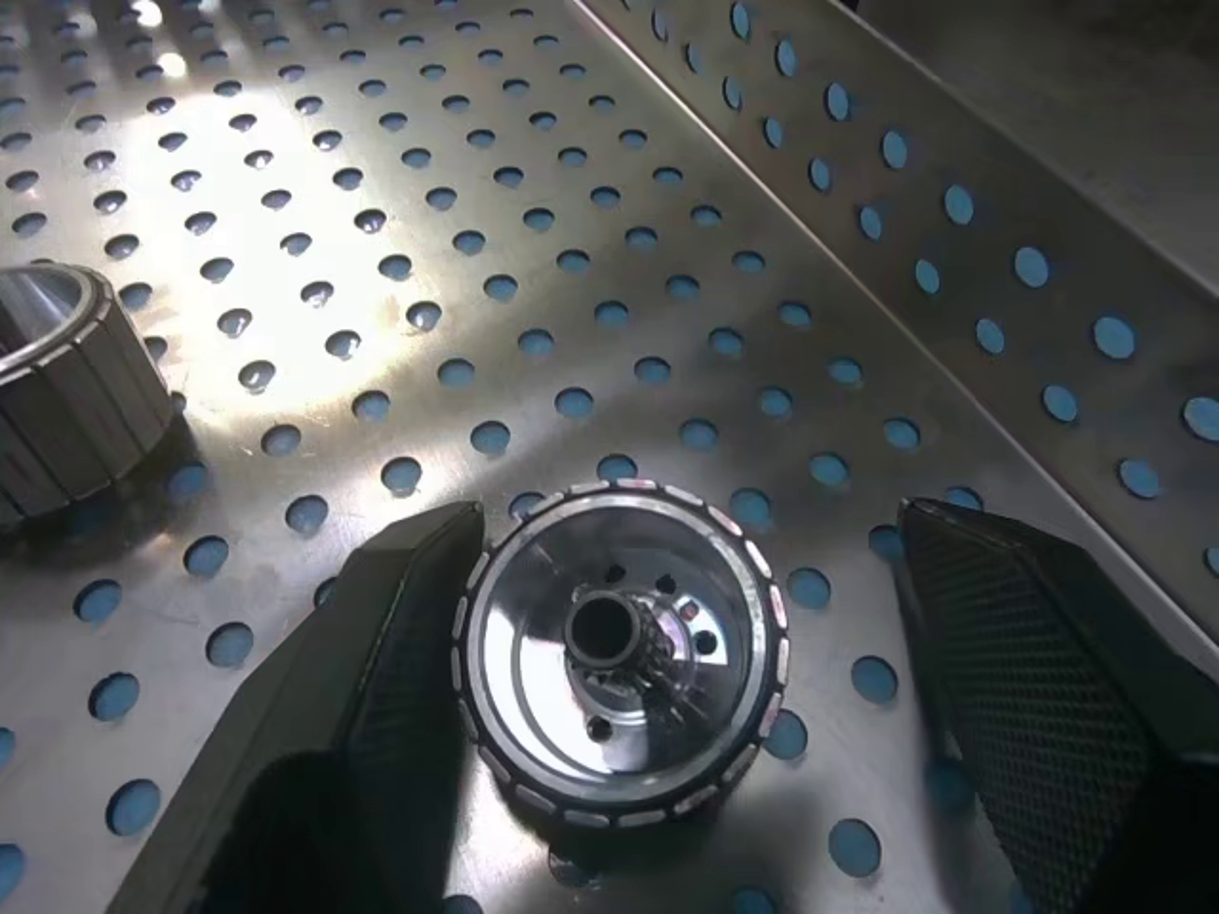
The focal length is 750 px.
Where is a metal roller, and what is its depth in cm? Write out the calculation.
Position in the image: (86, 408)
Endpoints: (86, 271), (86, 494)
Apparent size = 494 - 271 = 223 px
True size ≈ 3.2 cm
Distance = focal length · true size / apparent size = 750 · 3.2 / 223 = 10.8 cm
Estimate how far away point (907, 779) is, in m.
0.092
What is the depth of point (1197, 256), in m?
0.096
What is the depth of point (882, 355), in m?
0.129
